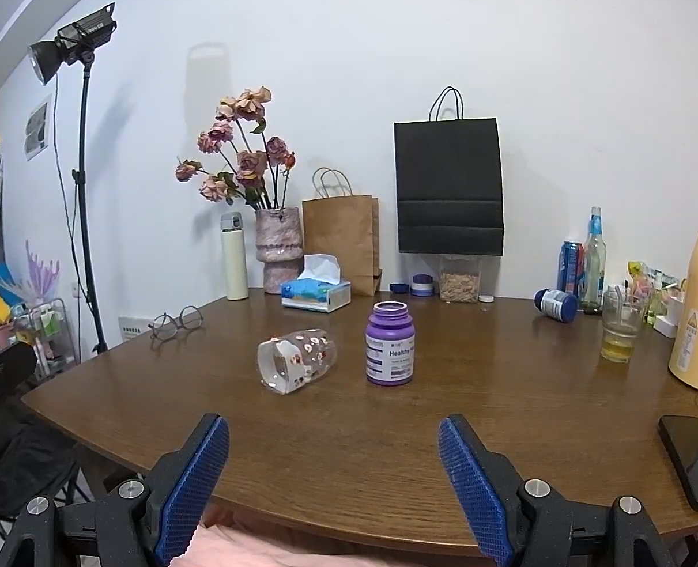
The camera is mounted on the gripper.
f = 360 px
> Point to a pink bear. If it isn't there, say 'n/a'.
n/a
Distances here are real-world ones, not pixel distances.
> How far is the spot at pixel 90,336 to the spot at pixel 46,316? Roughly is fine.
0.28 metres
